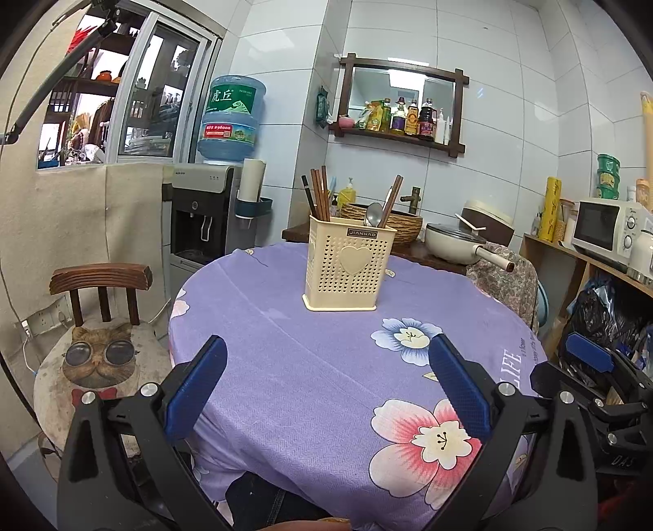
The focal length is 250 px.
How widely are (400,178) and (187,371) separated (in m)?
0.483

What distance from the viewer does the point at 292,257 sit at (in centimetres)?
67.7

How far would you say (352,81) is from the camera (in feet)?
4.005

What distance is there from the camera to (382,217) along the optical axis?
0.453 m

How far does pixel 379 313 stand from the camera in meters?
0.450

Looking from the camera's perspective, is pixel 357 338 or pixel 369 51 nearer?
pixel 357 338

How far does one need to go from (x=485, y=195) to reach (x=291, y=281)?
1268 millimetres

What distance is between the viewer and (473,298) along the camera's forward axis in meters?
0.548

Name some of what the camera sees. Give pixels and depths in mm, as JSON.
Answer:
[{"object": "utensil holder", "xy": [347, 264], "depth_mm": 412}]

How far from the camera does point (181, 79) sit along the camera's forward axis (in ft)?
2.643

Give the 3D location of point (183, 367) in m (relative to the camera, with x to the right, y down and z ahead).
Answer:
(-0.055, 0.039, 0.079)

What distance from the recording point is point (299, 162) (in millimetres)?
1081

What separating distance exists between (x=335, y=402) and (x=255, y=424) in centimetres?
8.7

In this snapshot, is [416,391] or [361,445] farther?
[416,391]

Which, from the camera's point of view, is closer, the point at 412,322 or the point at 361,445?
the point at 361,445

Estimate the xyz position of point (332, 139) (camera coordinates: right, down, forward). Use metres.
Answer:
(0.034, -0.732, 1.357)

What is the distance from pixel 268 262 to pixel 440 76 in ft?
4.671

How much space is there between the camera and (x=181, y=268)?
1001 mm
